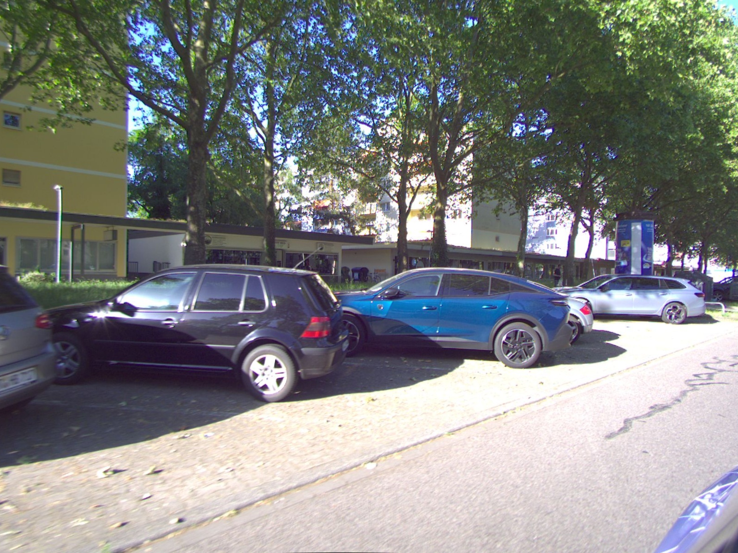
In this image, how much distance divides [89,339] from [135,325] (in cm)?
65

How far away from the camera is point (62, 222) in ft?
71.2

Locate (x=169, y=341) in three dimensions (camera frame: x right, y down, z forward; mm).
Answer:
(-2235, 705, 5014)

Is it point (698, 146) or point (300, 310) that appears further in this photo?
point (698, 146)

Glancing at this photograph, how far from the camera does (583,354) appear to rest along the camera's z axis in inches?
334

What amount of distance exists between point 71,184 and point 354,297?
23326 millimetres

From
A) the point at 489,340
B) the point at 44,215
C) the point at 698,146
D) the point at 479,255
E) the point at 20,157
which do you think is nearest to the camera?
the point at 489,340

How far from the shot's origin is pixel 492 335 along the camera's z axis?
733cm

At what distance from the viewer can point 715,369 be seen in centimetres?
772

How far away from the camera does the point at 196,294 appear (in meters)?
5.12

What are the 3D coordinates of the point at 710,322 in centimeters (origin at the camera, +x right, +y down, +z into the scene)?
(1060, 137, 1494)

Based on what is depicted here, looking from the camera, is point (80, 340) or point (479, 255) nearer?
point (80, 340)

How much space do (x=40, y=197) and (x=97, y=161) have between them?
3482 mm

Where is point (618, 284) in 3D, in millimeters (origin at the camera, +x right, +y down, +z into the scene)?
(8572, 258, 16331)

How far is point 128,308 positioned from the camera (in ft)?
16.7

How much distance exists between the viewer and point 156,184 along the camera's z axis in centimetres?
4610

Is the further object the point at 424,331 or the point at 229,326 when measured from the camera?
the point at 424,331

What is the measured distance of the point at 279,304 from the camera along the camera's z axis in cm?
511

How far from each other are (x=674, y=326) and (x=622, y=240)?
9134 mm

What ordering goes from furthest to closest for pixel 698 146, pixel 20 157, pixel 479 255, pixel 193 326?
pixel 479 255 > pixel 698 146 > pixel 20 157 > pixel 193 326

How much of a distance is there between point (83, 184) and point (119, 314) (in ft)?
77.4

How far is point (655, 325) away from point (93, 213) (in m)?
26.3

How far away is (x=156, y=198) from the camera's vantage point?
4556 cm
